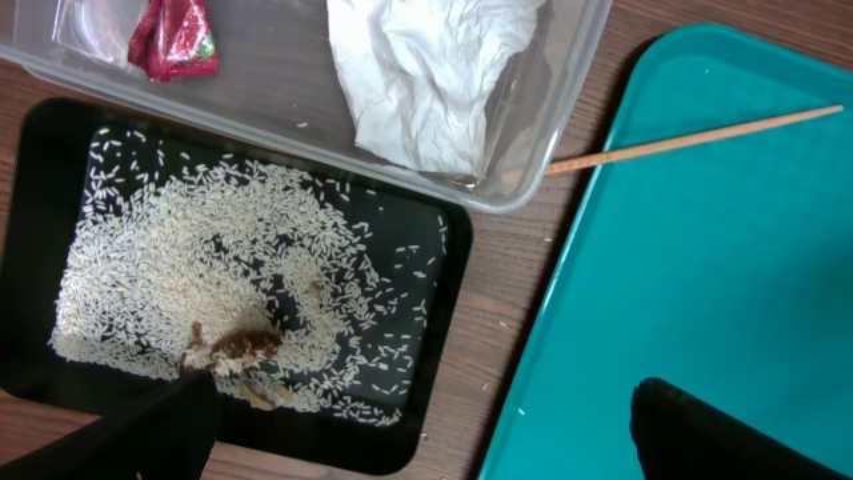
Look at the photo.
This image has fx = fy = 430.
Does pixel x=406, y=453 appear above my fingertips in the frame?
no
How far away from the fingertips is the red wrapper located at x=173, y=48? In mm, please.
about 272 mm
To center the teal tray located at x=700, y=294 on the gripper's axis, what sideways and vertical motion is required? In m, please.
0.197 m right; 0.098 m down
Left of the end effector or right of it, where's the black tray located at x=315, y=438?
left
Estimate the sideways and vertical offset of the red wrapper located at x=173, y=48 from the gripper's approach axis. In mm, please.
155 mm left; 63 mm up
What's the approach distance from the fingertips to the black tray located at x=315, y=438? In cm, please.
about 14.9 cm
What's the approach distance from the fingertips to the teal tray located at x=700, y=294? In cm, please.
about 19.1 cm
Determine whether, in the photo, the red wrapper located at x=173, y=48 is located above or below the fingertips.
above
